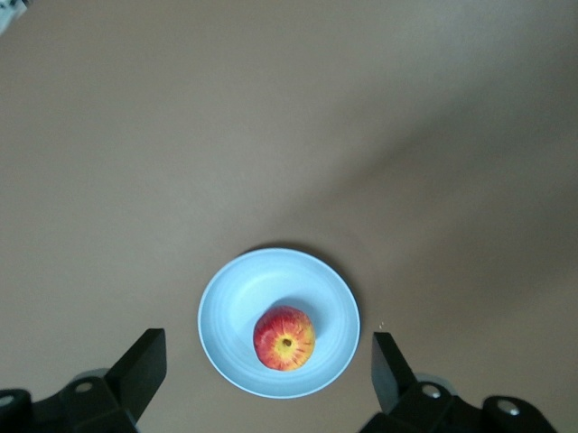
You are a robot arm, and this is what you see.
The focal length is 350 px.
[request] L/R offset to the light blue plate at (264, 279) from the tips, in cm? Digits only. Use signs: + is right.
[reply] -2.5
[request] Quick one: fingertip distance to the apple, in cm? Digits only.
[reply] 23.5
